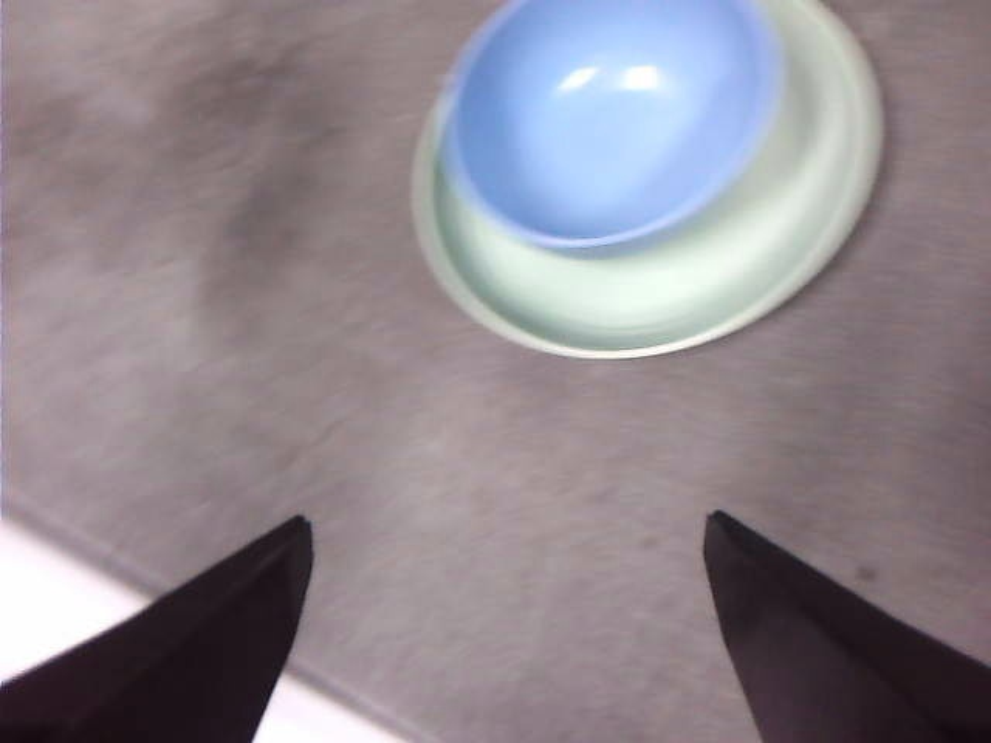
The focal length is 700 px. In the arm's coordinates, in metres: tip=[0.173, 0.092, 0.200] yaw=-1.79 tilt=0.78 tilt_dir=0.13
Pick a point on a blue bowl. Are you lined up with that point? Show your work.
Blue bowl: pixel (604, 116)
Going straight down, the gripper lands at: (649, 590)
Error right in the picture ≈ -0.007 m
Error up in the picture ≈ 0.227 m
Picture right, in the arm's axes = (cos(yaw), sin(yaw)) = (cos(-1.79), sin(-1.79)) = (-0.217, -0.976)
Picture up, in the arm's axes = (-sin(yaw), cos(yaw)) = (0.976, -0.217)
Move = error right * picture right + error up * picture up = -0.007 * (-0.217, -0.976) + 0.227 * (0.976, -0.217) = (0.223, -0.042) m
New position = tip + move = (0.173, 0.092) + (0.223, -0.042) = (0.396, 0.050) m
Length of the move = sqrt(0.223^2 + (-0.042)^2) = 0.227 m
Lined up (within 0.02 m)? 0.227 >= 0.02, so no
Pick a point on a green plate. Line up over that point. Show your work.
Green plate: pixel (717, 274)
Going straight down, the gripper lands at: (649, 590)
Error right in the picture ≈ 0.040 m
Error up in the picture ≈ 0.134 m
Picture right, in the arm's axes = (cos(yaw), sin(yaw)) = (cos(-1.79), sin(-1.79)) = (-0.217, -0.976)
Picture up, in the arm's axes = (-sin(yaw), cos(yaw)) = (0.976, -0.217)
Move = error right * picture right + error up * picture up = 0.040 * (-0.217, -0.976) + 0.134 * (0.976, -0.217) = (0.122, -0.068) m
New position = tip + move = (0.173, 0.092) + (0.122, -0.068) = (0.295, 0.024) m
Length of the move = sqrt(0.122^2 + (-0.068)^2) = 0.140 m
Lined up before moving (within 0.02 m)? 0.140 >= 0.02, so no
